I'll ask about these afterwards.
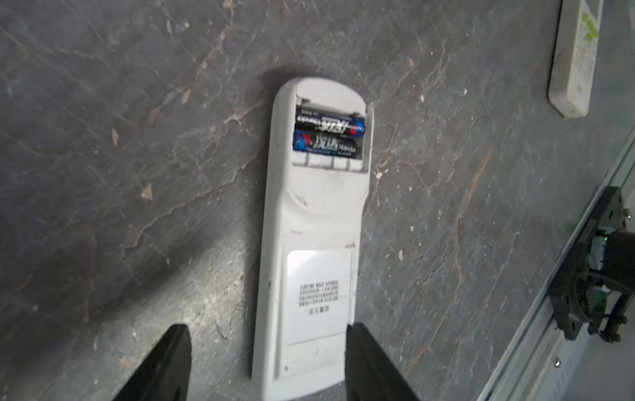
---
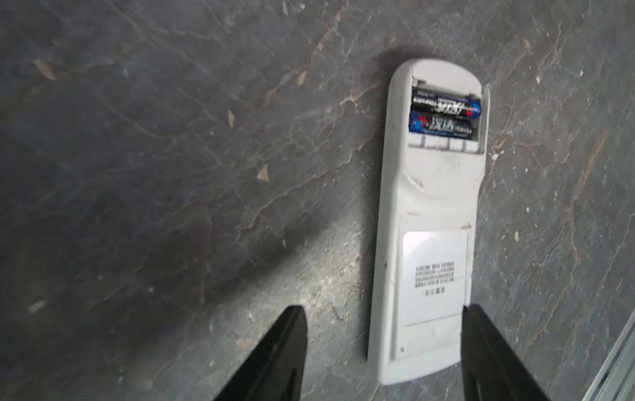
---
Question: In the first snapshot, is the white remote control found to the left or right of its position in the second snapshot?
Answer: left

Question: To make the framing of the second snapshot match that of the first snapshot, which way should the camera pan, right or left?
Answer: right

